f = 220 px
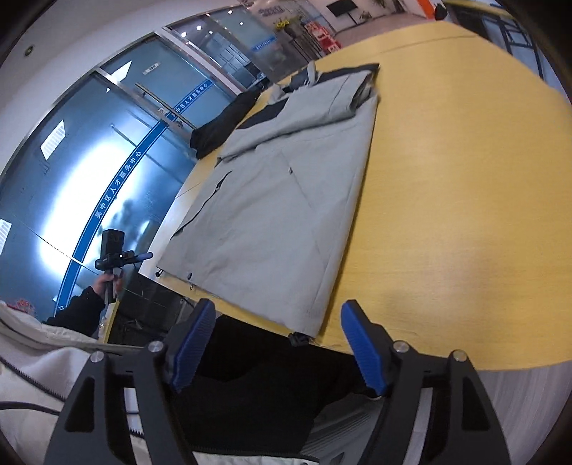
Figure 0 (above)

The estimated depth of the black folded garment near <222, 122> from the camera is 85.3 cm.
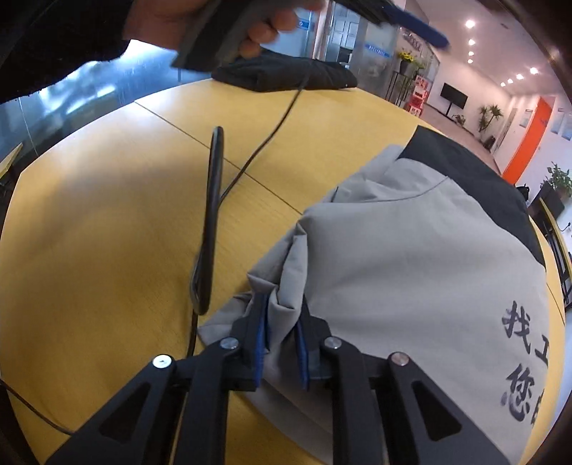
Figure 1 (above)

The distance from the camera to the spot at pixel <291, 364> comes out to 9.8 cm.
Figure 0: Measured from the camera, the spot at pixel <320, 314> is 18.0 cm away.
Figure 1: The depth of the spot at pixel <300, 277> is 10.4 cm.
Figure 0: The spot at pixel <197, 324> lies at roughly 8.7 cm from the camera.
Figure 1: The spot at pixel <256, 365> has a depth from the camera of 6.6 cm.
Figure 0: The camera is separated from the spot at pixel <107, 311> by 107.6 cm.
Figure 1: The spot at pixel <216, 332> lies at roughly 11.9 cm from the camera.
